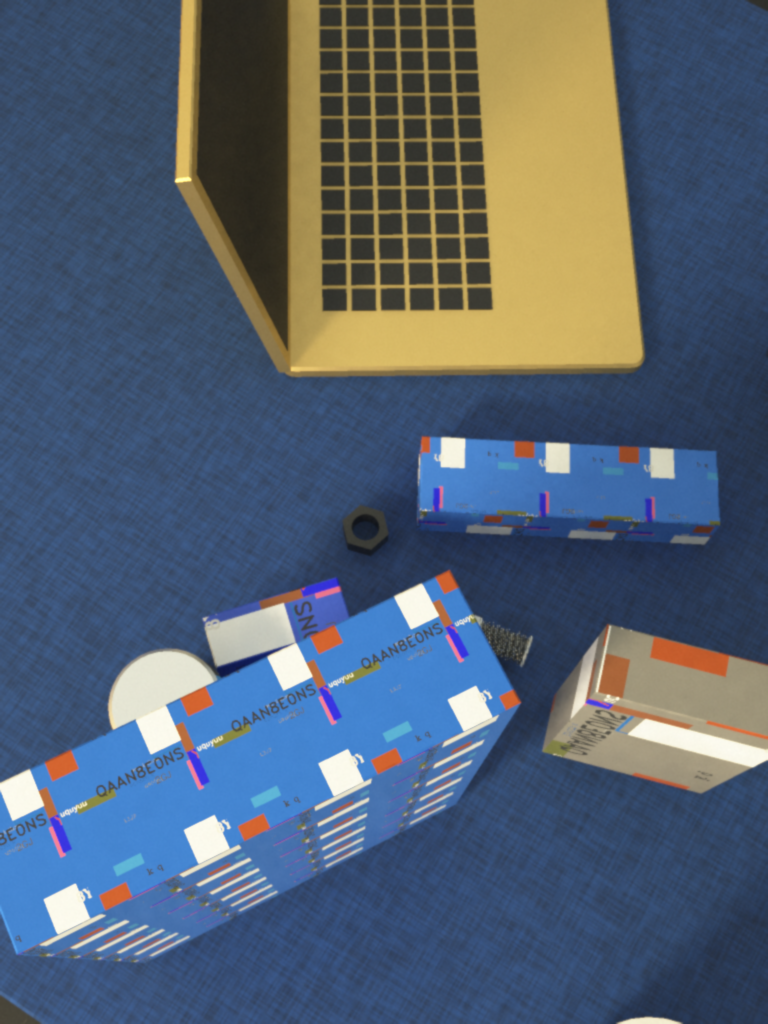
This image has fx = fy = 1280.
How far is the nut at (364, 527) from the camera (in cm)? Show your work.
Actual size ≈ 3.2 cm
Opposite edges: (359, 505), (371, 555)
Size in pixels = √((371 - 359)² + (555 - 505)²) = 51 px
Depth = focal length × actual size / size in pixels = 1280 × 3.2 / 51 = 80.3 cm
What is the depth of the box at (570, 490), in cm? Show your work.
Actual size ≈ 18.1 cm
Opposite edges: (418, 483), (718, 498)
Size in pixels = √((718 - 418)² + (498 - 483)²) = 300 px
Depth = focal length × actual size / size in pixels = 1280 × 18.1 / 300 = 77.2 cm
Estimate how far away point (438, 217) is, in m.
0.85
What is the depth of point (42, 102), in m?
0.89
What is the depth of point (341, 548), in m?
0.79
